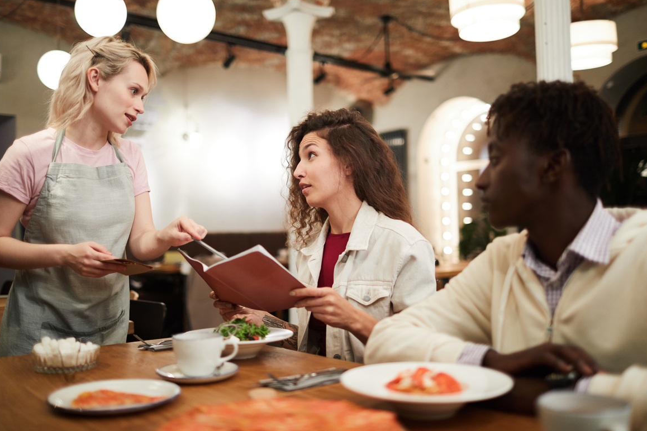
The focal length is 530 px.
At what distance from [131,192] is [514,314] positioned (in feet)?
4.67

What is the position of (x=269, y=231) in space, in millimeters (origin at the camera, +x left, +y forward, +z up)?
(1014, 9834, -296)

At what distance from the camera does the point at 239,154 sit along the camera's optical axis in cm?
963

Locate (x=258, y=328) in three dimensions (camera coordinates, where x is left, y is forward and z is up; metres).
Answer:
(0.18, 1.49, -0.32)

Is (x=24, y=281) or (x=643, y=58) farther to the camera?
(x=643, y=58)

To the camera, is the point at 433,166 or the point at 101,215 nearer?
the point at 101,215

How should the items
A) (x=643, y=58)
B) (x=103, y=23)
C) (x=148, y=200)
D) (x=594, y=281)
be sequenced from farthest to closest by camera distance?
(x=643, y=58) > (x=103, y=23) > (x=148, y=200) > (x=594, y=281)

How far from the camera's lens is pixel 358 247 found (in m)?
1.90

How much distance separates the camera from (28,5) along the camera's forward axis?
6.72 metres

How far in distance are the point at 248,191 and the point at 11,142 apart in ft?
12.8

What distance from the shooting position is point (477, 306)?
4.35 feet

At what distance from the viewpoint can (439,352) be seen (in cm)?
112

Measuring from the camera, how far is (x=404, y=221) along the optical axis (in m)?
2.06

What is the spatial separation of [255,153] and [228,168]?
0.61 m

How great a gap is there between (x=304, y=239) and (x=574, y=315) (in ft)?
4.52

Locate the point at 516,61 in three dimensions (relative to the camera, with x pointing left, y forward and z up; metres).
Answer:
(-3.15, 8.67, 2.52)

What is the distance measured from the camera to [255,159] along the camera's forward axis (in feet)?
32.2

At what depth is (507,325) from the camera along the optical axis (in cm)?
122

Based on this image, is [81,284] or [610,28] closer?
[81,284]

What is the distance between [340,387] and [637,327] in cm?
59

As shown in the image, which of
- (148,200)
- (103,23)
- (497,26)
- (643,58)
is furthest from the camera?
(643,58)

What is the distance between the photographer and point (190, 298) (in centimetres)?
502

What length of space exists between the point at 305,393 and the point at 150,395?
1.04 ft
